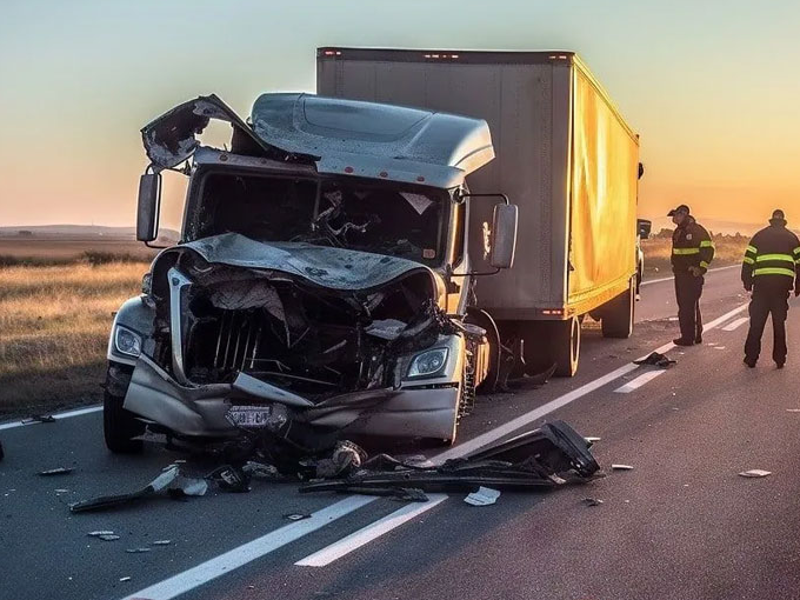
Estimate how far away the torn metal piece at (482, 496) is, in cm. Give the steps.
Edges: (467, 495), (497, 501)
Physical span ≈ 17.9 cm
Apparent span = sqrt((497 - 467)^2 + (501 - 495)^2) = 31 px
Focal length ≈ 1210 px
Depth = focal length * physical span / apparent span = 1210 * 17.9 / 31 = 698.7 cm
